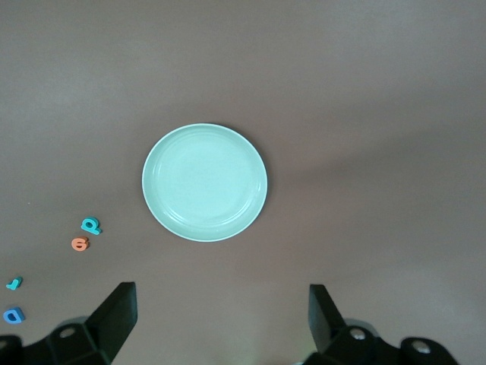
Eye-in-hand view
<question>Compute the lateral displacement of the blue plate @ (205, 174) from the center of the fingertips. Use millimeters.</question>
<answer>51 millimeters to the left</answer>
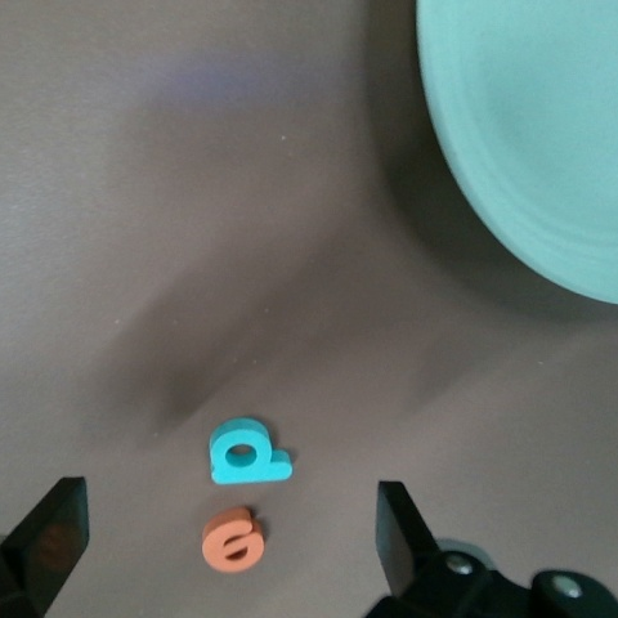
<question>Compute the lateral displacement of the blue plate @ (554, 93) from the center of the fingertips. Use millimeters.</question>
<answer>106 millimeters to the right</answer>
